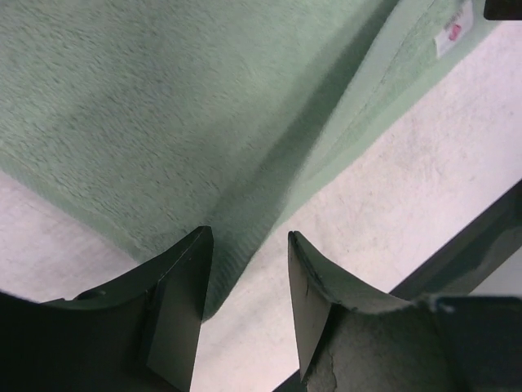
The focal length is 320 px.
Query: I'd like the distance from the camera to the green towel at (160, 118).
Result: approx. 5.1 in
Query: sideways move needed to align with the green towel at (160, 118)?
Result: left 1.4 in
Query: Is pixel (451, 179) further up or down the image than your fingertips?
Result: up
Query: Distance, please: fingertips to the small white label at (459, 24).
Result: approx. 6.6 in
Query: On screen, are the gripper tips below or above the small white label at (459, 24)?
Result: below
